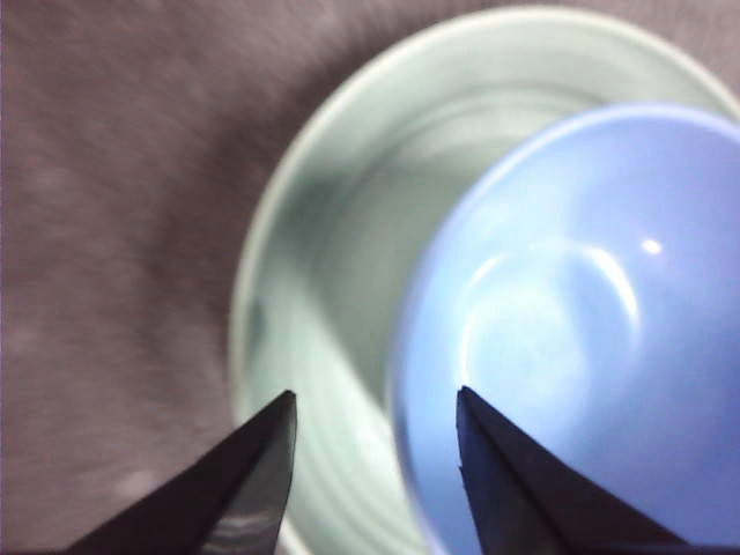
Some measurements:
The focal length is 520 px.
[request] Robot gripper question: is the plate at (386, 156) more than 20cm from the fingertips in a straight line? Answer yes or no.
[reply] no
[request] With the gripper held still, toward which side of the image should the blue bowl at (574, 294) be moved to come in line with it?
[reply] left
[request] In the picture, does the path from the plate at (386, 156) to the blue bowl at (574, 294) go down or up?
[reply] down
